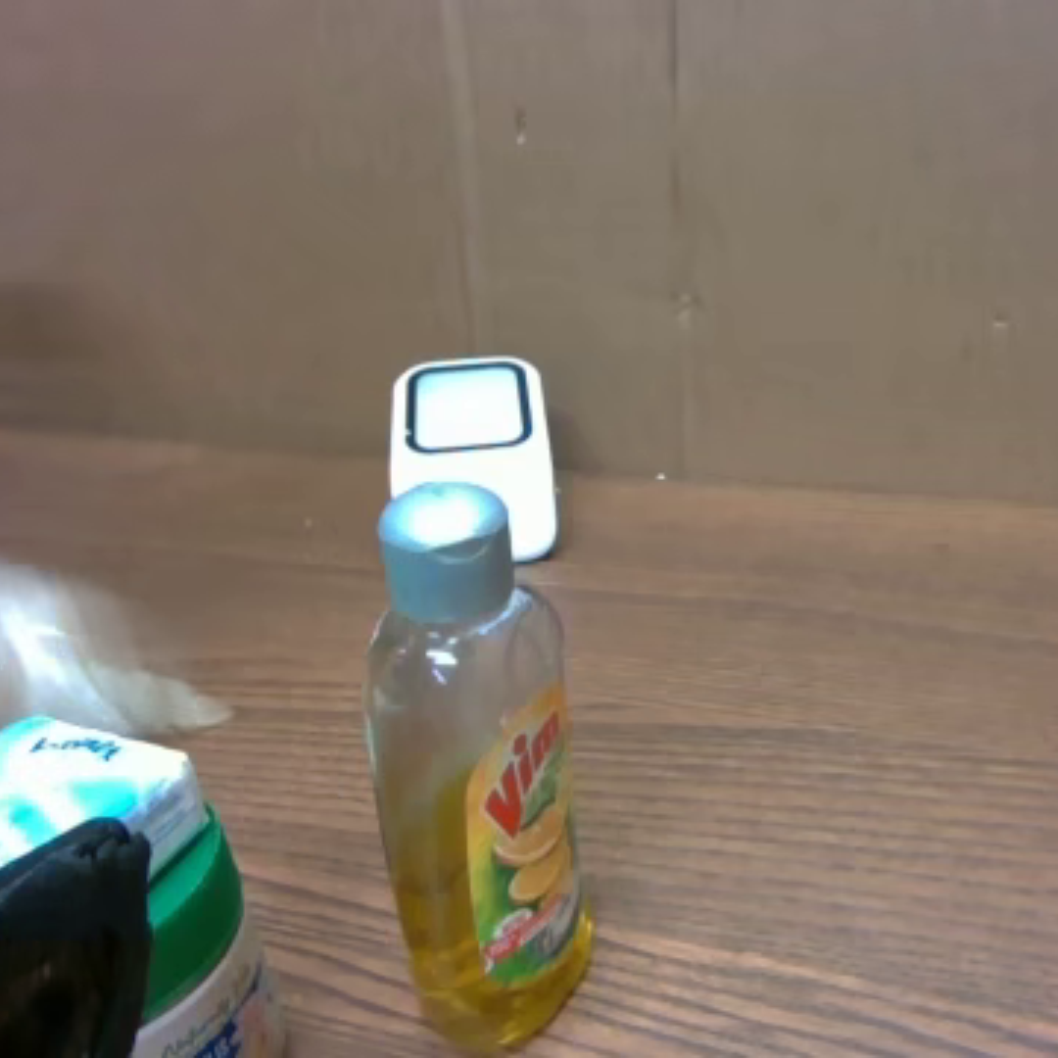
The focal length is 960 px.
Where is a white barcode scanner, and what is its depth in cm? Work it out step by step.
Position in the image: (468, 401)
Endpoints: (392, 458), (551, 458)
Size in the image = 551 - 392 = 159 px
Physical size: about 8.9 cm
Distance from the camera = focal length * physical size / size in the image = 960 * 8.9 / 159 = 53.7 cm
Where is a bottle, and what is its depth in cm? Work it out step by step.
Position in the image: (468, 718)
Endpoints: (374, 775), (567, 756)
Size in the image = sqrt((567 - 374)^2 + (775 - 756)^2) = 194 px
Physical size: about 5.0 cm
Distance from the camera = focal length * physical size / size in the image = 960 * 5.0 / 194 = 24.7 cm
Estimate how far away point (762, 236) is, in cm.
57.5
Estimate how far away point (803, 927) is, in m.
0.313
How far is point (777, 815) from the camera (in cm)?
36.0
